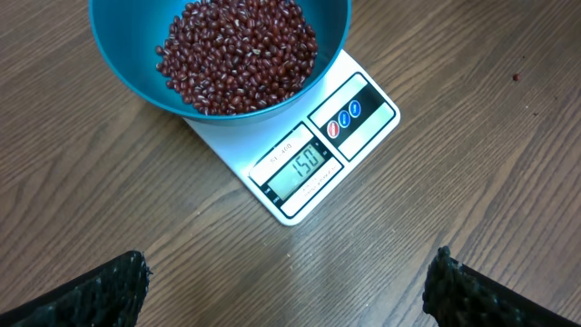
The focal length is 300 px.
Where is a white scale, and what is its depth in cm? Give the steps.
Location: (291, 154)
Edges: (238, 176), (358, 64)
Size in pixels = √((358 - 238)² + (176 - 64)²) = 164 px
True size ≈ 15.3 cm
Depth = focal length · true size / size in pixels = 300 · 15.3 / 164 = 28.0 cm
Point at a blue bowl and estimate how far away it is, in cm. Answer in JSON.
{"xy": [130, 22], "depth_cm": 21.4}
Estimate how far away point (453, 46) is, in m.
0.313
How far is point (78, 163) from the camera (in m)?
0.264
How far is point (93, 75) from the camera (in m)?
0.282
